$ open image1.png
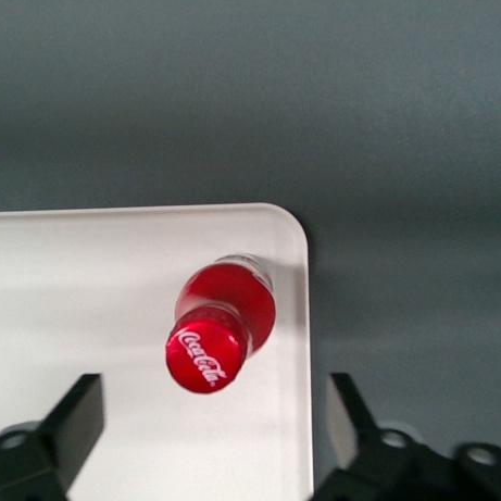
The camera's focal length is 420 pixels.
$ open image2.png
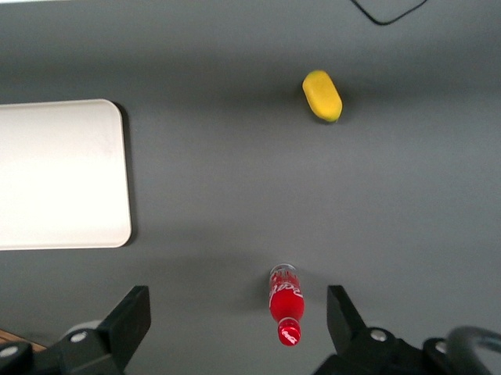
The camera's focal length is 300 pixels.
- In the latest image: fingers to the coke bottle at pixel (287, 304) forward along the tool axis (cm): 24.6
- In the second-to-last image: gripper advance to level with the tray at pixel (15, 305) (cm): 17.4
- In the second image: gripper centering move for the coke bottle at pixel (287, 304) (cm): right: 5.5; down: 14.1
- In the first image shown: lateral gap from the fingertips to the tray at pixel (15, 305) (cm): left: 16.8
